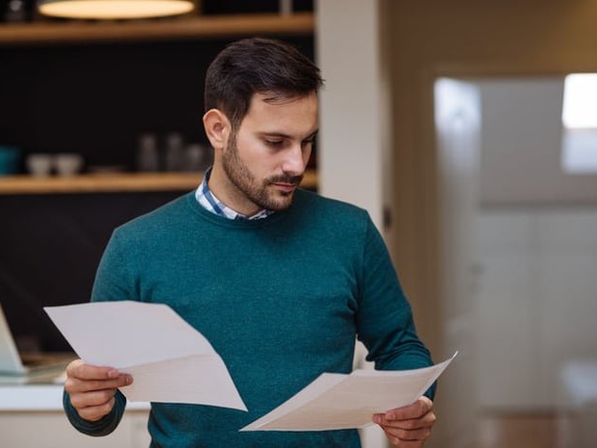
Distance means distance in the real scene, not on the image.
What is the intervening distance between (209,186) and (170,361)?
0.53m

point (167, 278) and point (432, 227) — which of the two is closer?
point (167, 278)

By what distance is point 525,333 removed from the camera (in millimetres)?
11170

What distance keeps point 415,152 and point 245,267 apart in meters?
5.59

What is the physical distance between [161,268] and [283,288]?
0.21 metres

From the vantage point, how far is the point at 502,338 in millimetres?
11203

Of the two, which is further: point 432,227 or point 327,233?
point 432,227

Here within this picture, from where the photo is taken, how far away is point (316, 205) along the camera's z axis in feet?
9.49

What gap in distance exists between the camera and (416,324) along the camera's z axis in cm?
821

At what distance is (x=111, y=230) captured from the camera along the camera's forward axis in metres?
6.21

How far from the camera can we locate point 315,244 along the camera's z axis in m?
2.80

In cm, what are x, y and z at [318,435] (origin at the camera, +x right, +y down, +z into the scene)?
(3, 36, 272)

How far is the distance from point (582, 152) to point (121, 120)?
18.8 ft

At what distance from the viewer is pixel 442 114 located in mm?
8259

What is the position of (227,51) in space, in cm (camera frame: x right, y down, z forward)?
(-12, -30, 274)

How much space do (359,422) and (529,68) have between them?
221 inches

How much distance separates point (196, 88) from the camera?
610 centimetres

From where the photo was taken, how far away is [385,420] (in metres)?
2.55

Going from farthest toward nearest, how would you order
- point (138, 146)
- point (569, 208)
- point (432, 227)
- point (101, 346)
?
point (569, 208)
point (432, 227)
point (138, 146)
point (101, 346)

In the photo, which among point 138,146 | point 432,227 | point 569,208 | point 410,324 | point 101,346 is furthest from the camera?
point 569,208

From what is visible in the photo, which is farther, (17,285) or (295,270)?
(17,285)

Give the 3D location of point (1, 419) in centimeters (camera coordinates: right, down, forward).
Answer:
(-90, 59, 484)

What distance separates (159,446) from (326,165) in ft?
9.11
